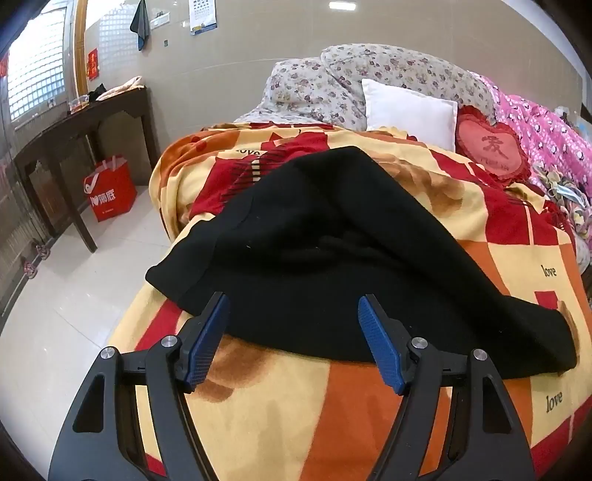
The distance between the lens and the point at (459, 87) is 61.8 cm.
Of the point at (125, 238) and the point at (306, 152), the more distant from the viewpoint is the point at (125, 238).
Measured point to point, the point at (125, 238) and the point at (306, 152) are 122.2 cm apart.
